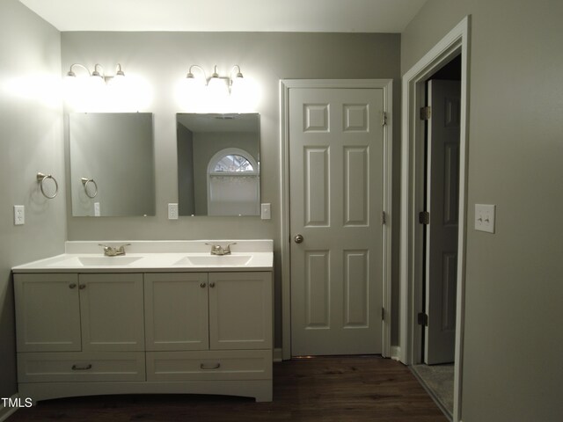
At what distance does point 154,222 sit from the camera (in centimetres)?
214

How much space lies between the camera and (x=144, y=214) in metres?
2.12

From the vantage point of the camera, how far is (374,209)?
84.1 inches

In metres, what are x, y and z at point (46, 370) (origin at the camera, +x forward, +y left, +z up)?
(1.71, 1.46, -0.99)

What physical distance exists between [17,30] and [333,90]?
2107 mm

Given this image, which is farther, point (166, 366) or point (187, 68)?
point (187, 68)

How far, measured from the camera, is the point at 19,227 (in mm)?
1757

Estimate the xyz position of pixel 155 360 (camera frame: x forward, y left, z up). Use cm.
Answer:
(170, 78, -92)

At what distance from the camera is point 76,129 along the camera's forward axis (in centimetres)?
208

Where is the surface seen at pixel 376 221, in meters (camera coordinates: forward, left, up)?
(2.14, -0.74, -0.09)

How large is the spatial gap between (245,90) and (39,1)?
138 cm

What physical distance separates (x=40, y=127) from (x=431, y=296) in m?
3.02

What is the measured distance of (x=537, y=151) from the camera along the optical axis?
3.27 ft

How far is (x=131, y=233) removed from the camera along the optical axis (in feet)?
7.01

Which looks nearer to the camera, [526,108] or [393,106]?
[526,108]

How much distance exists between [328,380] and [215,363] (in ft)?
2.67

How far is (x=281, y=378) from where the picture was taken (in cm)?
196

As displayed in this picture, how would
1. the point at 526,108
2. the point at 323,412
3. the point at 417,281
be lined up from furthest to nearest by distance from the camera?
the point at 417,281 > the point at 323,412 > the point at 526,108

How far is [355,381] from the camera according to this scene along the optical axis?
193cm

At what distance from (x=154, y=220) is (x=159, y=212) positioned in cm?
8

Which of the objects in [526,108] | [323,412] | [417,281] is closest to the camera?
[526,108]

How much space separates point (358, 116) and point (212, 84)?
3.67 feet

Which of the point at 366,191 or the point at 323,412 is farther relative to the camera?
the point at 366,191
